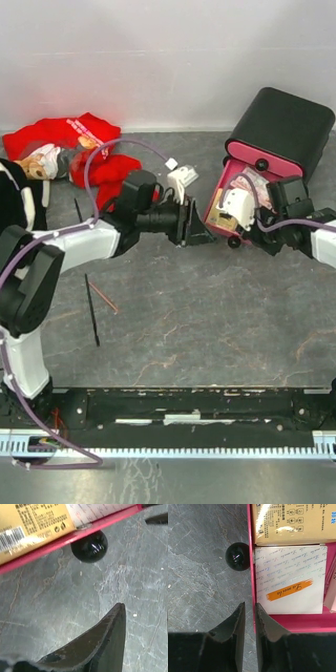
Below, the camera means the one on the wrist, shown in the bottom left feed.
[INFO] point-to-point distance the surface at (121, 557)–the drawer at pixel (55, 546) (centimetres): 11.8
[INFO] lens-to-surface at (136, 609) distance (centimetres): 27.7
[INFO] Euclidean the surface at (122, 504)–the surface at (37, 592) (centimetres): 10.9
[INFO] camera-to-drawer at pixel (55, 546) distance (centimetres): 17.8
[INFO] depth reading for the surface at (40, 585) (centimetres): 23.8
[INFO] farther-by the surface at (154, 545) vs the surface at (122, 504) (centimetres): 7.3
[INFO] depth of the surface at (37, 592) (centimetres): 23.6
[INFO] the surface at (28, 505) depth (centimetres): 17.1
